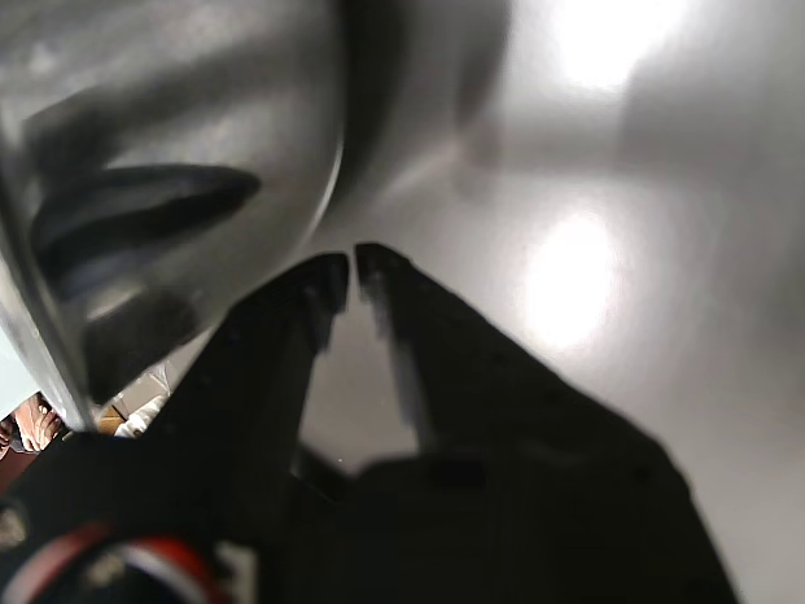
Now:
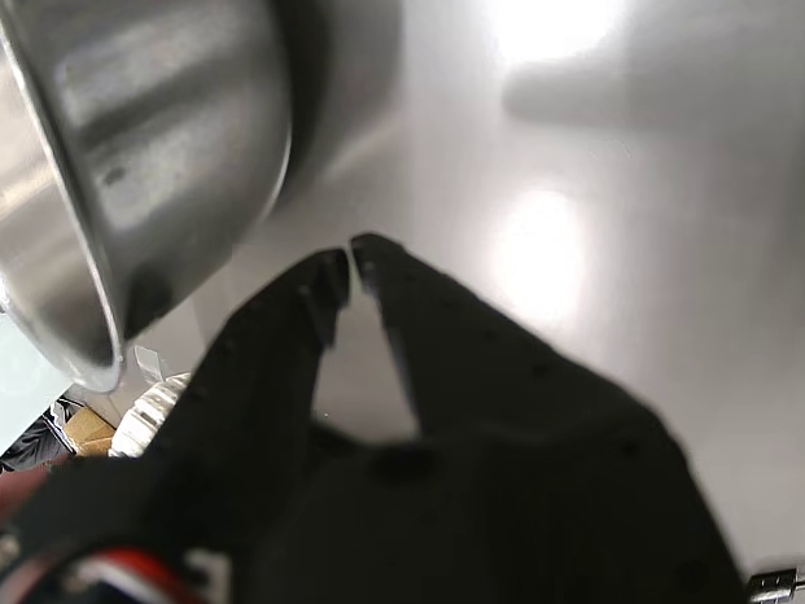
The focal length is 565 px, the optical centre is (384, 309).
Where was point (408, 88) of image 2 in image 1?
[505, 123]
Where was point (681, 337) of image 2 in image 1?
[766, 465]
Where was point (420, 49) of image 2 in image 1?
[529, 74]
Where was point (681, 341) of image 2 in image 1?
[764, 469]
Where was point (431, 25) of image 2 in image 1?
[548, 44]
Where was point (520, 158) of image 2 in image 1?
[636, 239]
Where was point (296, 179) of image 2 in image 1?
[340, 207]
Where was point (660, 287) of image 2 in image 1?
[761, 412]
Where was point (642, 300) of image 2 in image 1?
[737, 422]
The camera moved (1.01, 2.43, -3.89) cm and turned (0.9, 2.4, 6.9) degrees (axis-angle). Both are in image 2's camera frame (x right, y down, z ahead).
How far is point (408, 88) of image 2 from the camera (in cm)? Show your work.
Same point in image 1: (505, 123)
Lens distortion: too large to triangulate
Depth by eye ≈ 16.3 cm
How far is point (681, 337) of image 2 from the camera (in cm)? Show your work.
Same point in image 1: (766, 465)
Lens distortion: too large to triangulate
Depth by eye ≈ 16.4 cm
